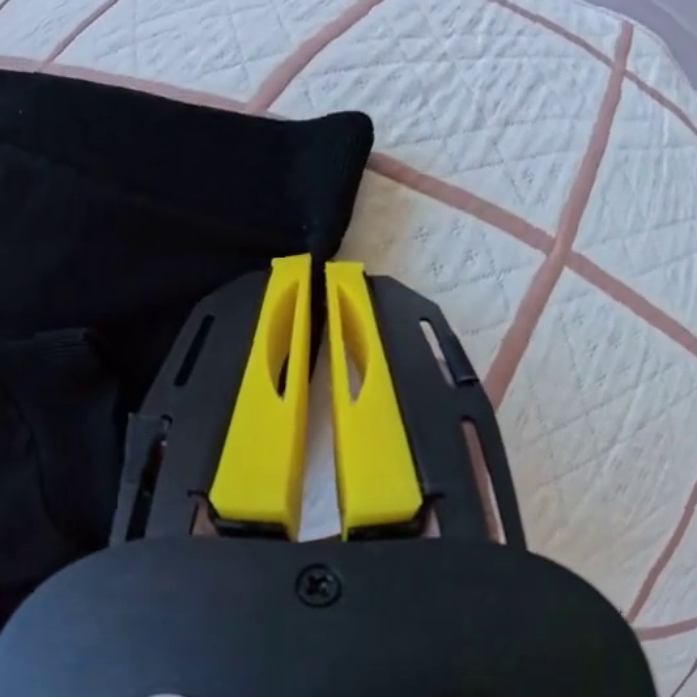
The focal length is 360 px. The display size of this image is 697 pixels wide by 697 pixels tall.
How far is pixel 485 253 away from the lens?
0.16 metres

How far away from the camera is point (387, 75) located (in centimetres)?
16.3

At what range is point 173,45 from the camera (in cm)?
15.4

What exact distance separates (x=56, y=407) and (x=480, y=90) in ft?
0.88

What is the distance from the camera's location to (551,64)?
173 millimetres

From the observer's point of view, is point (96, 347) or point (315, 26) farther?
point (315, 26)

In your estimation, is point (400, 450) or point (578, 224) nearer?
point (400, 450)

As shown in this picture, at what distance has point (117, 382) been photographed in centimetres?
13.2

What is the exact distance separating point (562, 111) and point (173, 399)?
0.810 ft

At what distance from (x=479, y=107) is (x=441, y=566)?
0.681ft

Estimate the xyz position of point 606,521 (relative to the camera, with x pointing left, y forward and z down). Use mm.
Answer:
(-139, 159, 95)

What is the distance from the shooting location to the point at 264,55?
158 millimetres

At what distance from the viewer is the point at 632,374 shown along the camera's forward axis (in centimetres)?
16.4

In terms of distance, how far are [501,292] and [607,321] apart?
0.07 metres

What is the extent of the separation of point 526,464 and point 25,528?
0.796ft

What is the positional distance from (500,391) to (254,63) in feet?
0.69

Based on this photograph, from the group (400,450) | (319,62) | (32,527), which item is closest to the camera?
(400,450)

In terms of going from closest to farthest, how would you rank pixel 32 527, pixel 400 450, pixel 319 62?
pixel 400 450 < pixel 32 527 < pixel 319 62

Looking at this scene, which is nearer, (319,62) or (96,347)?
(96,347)

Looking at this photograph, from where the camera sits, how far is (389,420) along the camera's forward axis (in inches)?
3.06

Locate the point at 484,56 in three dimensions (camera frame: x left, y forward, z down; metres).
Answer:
(-0.086, 0.169, -0.173)

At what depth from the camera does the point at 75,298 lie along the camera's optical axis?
138 millimetres

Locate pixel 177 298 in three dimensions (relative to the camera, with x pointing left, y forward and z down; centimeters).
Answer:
(7.3, 14.4, -2.0)
